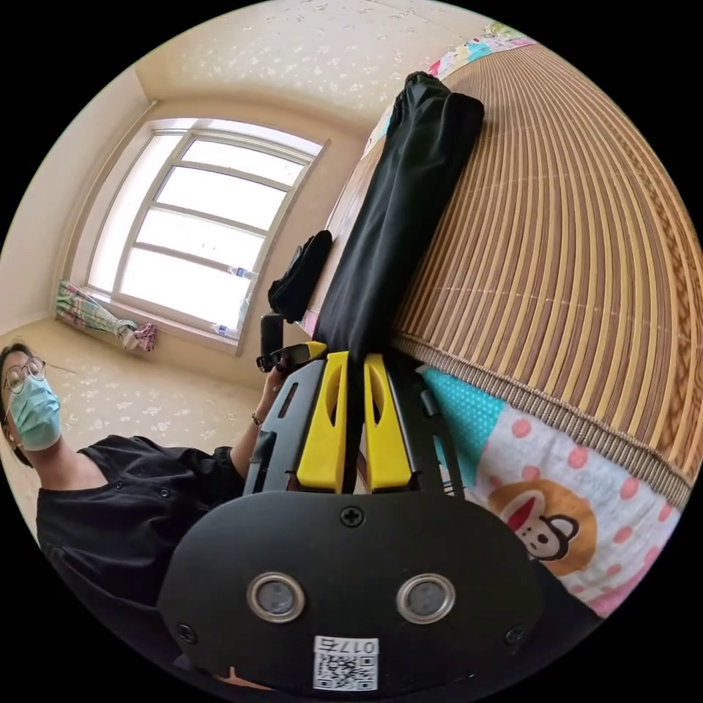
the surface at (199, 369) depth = 1.4 m
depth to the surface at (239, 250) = 1.3 m
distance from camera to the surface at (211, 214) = 1.2 m
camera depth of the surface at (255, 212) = 1.3 m
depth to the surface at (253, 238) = 1.3 m
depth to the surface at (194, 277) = 1.3 m
